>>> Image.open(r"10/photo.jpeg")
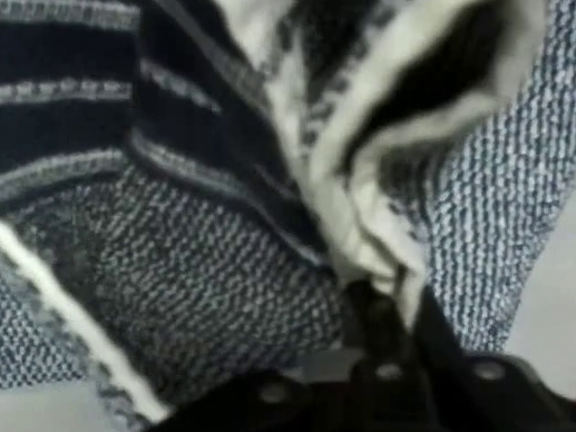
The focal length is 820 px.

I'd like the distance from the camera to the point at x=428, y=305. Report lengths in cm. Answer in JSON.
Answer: {"result_cm": 15.6}
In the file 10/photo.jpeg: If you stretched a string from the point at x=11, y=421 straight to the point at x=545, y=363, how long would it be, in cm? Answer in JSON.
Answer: {"result_cm": 22.1}
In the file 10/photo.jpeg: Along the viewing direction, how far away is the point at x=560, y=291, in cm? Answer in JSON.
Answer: {"result_cm": 33.0}
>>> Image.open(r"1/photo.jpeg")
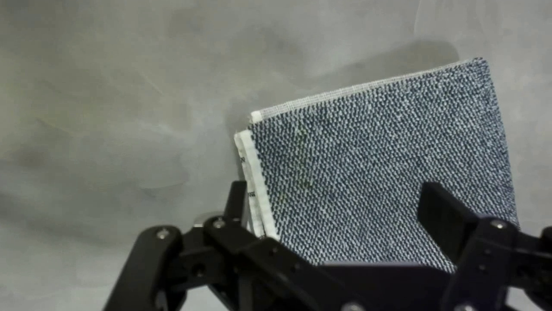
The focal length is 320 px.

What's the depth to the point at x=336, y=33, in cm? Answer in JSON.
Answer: {"result_cm": 24.8}
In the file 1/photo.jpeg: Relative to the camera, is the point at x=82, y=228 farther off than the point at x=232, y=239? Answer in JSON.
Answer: {"result": true}
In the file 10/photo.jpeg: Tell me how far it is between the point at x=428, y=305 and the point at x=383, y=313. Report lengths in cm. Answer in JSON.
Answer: {"result_cm": 1.0}
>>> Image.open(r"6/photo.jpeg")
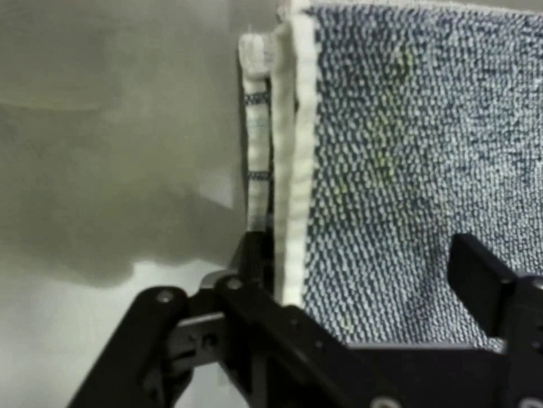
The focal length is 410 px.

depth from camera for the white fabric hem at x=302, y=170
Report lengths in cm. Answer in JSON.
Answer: {"result_cm": 12.4}
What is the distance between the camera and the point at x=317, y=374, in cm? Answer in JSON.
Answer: {"result_cm": 7.8}
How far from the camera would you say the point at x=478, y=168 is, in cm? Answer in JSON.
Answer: {"result_cm": 16.5}
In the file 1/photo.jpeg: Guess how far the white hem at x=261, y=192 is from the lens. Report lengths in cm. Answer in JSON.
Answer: {"result_cm": 21.6}
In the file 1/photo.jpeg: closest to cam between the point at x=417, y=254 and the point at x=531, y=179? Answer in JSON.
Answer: {"result": "point at x=417, y=254"}
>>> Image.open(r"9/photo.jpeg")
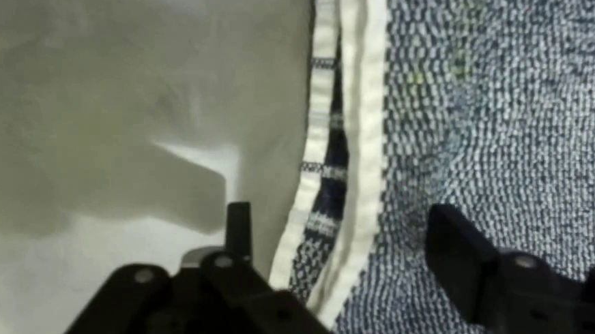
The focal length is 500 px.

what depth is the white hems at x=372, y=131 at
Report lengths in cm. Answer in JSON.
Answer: {"result_cm": 15.4}
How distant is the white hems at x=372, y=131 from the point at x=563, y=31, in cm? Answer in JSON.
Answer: {"result_cm": 8.0}
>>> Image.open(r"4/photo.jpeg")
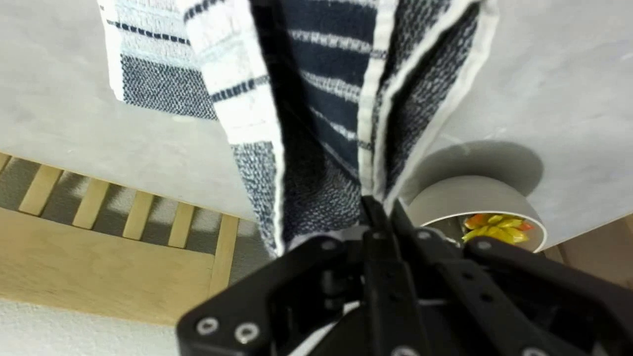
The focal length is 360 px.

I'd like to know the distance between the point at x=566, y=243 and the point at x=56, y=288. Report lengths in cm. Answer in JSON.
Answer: {"result_cm": 69.5}
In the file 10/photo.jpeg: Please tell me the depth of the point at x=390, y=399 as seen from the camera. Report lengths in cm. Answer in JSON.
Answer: {"result_cm": 11.9}
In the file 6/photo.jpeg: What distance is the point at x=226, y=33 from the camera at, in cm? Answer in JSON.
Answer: {"result_cm": 13.1}
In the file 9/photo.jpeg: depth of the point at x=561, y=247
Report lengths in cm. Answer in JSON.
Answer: {"result_cm": 21.4}
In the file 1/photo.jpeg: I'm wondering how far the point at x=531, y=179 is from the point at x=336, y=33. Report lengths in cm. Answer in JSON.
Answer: {"result_cm": 26.4}
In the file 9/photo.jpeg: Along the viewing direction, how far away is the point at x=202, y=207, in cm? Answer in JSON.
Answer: {"result_cm": 16.7}
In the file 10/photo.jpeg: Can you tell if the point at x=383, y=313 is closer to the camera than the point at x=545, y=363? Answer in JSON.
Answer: {"result": true}
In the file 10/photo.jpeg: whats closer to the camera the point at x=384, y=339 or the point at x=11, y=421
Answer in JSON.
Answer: {"result": "point at x=384, y=339"}
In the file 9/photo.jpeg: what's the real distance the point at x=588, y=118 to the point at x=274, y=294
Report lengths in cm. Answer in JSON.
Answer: {"result_cm": 15.5}
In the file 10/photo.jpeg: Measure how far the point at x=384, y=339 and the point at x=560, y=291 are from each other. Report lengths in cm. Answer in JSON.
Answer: {"result_cm": 21.0}
